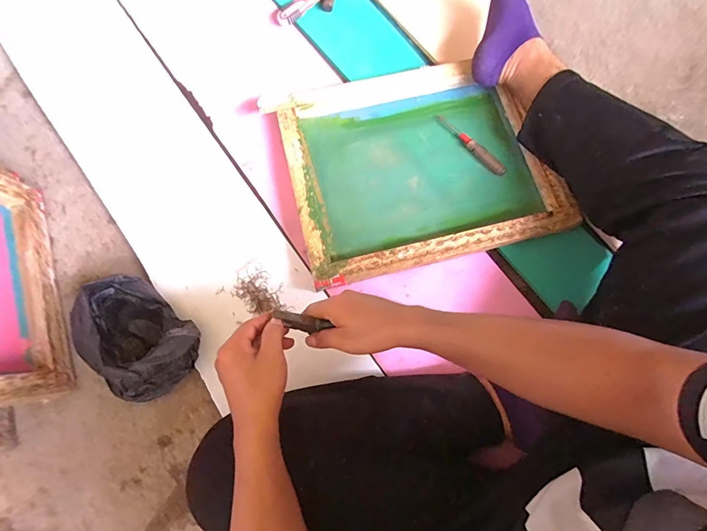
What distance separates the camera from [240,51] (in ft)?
2.506

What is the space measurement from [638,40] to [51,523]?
137.5 centimetres

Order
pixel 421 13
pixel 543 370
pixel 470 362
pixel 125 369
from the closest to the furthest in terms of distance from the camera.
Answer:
pixel 543 370, pixel 470 362, pixel 125 369, pixel 421 13

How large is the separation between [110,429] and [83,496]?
0.322 ft

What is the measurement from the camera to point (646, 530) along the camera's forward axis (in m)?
0.300

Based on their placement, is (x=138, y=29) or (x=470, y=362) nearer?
(x=470, y=362)

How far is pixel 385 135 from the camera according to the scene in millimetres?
705

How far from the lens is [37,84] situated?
72.1 centimetres

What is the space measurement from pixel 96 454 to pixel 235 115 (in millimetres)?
624

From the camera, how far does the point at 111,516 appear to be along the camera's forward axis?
0.571 m

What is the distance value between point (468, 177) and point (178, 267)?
0.540 m

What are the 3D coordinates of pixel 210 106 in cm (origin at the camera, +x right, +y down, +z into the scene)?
(-27.3, -30.3, 72.2)

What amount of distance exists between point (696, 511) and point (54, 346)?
0.792 m

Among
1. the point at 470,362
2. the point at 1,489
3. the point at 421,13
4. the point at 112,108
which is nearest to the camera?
the point at 470,362

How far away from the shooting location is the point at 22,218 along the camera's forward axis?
0.634 metres

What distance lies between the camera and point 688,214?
46.5 centimetres

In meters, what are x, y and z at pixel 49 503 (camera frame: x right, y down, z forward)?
(-0.463, 0.362, 0.574)

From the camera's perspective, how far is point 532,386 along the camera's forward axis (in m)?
0.376

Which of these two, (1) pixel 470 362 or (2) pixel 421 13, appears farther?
(2) pixel 421 13

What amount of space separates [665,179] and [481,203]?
0.258 metres

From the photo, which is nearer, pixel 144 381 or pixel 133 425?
pixel 144 381

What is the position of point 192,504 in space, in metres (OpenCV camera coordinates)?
(-0.192, 0.286, 0.451)

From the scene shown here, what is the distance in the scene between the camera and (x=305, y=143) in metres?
0.688
